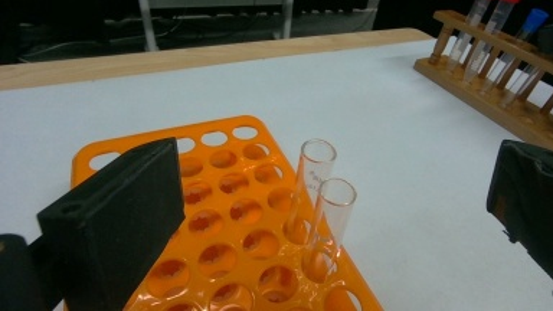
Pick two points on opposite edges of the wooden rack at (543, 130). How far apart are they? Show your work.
Actual span ~ 8.8 cm
Edges: (503, 125), (536, 50)
Span in the image = sqrt((536 - 503)**2 + (125 - 50)**2) = 82 px
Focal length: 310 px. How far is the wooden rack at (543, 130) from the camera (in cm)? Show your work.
Depth = focal length * actual span / span in the image = 310 * 8.8 / 82 = 33.3 cm
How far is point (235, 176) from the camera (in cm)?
19.7
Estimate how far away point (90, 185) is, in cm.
6.2
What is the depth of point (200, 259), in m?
0.153
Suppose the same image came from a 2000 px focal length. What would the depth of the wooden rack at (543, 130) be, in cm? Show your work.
Depth = focal length * actual span / span in the image = 2000 * 8.8 / 82 = 214.6 cm
